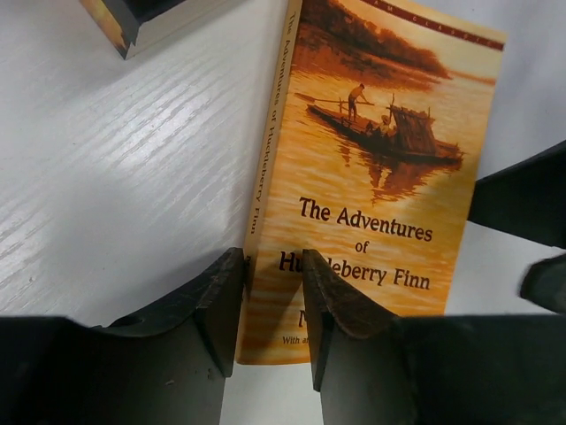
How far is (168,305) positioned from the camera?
0.281ft

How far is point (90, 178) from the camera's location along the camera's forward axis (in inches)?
4.83

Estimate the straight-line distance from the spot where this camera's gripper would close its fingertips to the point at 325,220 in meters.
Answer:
0.028

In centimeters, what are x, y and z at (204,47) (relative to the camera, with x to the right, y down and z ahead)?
(-3.3, -6.9, 14.0)

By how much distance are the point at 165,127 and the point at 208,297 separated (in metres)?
0.075

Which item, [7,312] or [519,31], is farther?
[519,31]

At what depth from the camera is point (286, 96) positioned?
0.465 feet

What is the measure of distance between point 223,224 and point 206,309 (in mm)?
64

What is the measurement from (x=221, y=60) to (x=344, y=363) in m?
0.128

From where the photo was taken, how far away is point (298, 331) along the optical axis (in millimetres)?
151

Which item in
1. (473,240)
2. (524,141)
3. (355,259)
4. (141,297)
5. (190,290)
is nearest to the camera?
(190,290)

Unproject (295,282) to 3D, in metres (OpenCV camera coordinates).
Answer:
(0.004, 0.027, 0.148)

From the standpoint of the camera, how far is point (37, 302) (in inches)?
4.60

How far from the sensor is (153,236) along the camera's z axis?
0.135 metres

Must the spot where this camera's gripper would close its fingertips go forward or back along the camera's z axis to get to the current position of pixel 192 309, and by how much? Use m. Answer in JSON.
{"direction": "back", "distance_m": 0.066}

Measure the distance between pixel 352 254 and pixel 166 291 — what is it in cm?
8.1

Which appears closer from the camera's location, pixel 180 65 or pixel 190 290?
pixel 190 290

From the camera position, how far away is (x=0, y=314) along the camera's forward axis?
112 millimetres

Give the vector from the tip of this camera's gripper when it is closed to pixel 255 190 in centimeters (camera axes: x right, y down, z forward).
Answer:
(-0.7, -2.8, 0.2)

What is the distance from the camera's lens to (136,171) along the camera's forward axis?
0.130m

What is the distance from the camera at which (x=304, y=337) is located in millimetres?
152

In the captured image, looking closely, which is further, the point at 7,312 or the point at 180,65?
the point at 180,65

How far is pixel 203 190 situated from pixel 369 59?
9.3 cm

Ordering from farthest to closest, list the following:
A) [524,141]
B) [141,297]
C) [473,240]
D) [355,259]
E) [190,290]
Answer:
[524,141] → [473,240] → [355,259] → [141,297] → [190,290]

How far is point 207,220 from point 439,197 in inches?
4.42

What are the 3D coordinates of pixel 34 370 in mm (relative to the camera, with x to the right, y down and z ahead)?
(-26, 16, 35)

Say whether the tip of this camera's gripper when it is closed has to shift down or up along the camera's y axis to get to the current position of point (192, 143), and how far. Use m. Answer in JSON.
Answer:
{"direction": "up", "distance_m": 0.046}
